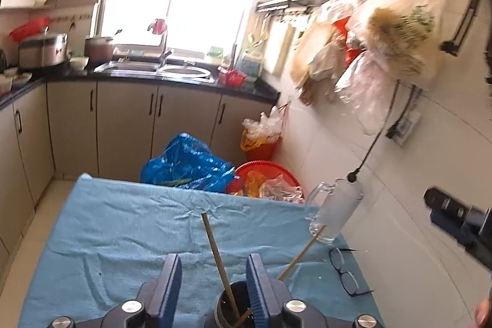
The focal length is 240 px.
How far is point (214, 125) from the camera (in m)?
1.409
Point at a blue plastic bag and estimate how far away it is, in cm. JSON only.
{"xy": [187, 164], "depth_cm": 90.5}
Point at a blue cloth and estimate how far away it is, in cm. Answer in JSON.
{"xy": [111, 240], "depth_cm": 42.0}
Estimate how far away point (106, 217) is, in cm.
46.0
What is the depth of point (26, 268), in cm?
94.4
